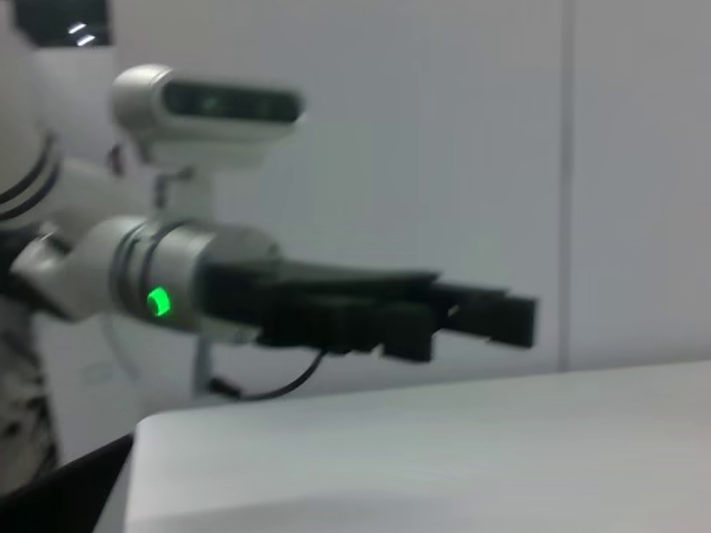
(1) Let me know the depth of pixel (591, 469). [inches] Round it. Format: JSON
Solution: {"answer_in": 24}
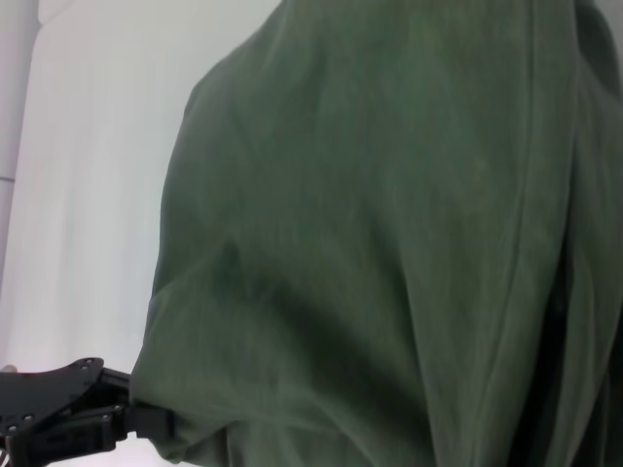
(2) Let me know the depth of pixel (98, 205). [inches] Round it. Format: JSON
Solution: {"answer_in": 22}
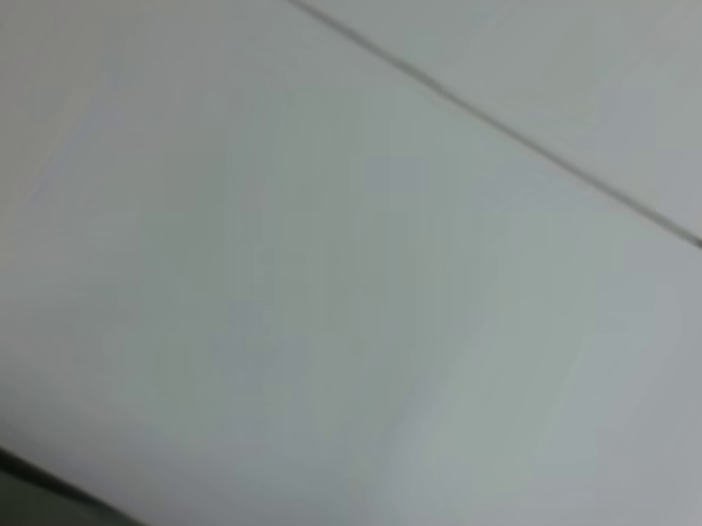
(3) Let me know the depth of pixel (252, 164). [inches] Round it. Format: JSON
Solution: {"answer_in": 14}
